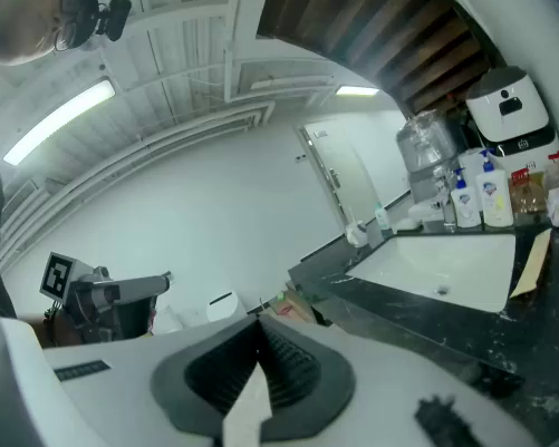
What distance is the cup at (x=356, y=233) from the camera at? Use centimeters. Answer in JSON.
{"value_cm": 63.4}
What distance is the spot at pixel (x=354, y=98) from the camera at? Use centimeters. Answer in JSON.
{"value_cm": 336.0}
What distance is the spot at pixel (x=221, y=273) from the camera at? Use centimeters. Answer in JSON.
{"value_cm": 209.8}
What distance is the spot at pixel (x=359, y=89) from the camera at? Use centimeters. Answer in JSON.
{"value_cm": 256.6}
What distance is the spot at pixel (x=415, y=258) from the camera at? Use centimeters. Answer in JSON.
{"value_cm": 43.1}
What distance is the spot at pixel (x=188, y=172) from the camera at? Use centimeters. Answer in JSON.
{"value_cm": 208.4}
